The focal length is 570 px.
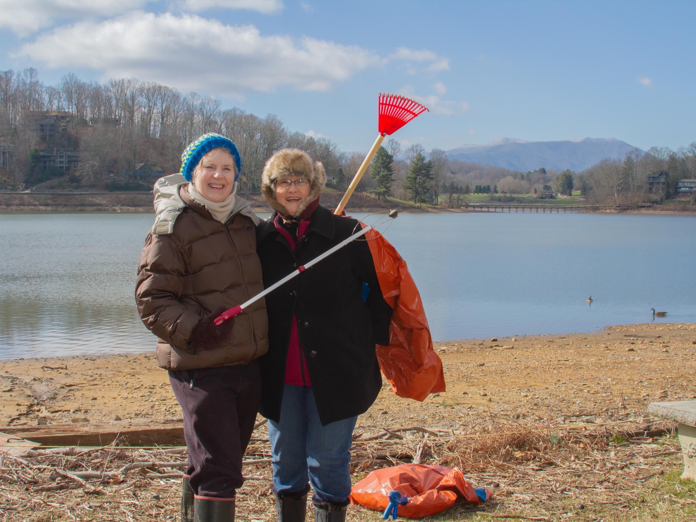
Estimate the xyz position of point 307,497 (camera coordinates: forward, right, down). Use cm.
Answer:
(334, -24, 138)

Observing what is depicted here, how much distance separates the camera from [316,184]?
274cm

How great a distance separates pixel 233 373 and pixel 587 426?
316 cm

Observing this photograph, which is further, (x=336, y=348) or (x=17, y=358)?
(x=17, y=358)

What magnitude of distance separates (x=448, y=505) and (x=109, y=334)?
33.8ft

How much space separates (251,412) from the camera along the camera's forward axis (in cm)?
255

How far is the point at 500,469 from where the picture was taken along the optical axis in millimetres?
3726

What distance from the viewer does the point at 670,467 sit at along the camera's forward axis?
3634 mm

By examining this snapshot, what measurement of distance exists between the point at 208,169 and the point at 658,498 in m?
3.01

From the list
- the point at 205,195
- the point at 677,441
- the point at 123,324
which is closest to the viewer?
the point at 205,195

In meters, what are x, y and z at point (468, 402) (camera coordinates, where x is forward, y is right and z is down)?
(6.14, 1.29, 1.52)

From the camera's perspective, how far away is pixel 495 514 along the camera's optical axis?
3049mm

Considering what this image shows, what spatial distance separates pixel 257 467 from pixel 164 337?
1.77 meters

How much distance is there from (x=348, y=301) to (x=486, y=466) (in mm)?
1815

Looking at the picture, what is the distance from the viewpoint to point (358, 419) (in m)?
5.36

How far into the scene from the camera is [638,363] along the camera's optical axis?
8210mm

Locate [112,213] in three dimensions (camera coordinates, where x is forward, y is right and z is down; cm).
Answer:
(6554, -2705, -550)

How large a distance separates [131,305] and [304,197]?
1352 centimetres

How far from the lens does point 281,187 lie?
2.65 m

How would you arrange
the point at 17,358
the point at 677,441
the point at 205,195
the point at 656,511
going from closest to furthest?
the point at 205,195
the point at 656,511
the point at 677,441
the point at 17,358

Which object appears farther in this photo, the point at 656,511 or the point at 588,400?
the point at 588,400

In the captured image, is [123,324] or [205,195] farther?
[123,324]

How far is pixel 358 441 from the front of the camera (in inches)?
164
